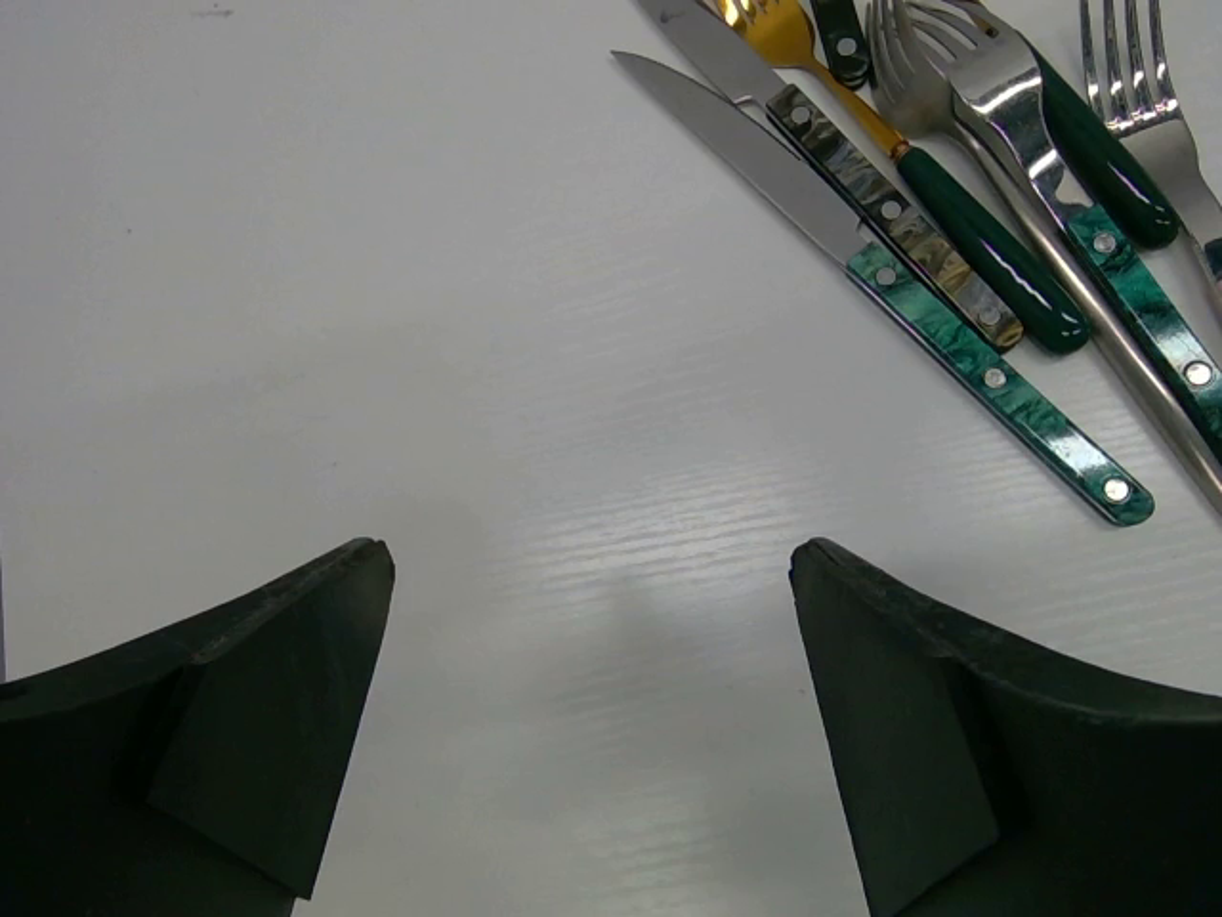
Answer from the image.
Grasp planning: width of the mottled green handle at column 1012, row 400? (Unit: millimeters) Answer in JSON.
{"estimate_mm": 14}
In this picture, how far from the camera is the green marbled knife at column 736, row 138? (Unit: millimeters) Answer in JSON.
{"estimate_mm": 258}
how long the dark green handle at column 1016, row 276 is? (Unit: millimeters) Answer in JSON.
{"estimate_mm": 82}
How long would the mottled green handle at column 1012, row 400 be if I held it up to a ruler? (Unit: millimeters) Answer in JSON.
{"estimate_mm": 114}
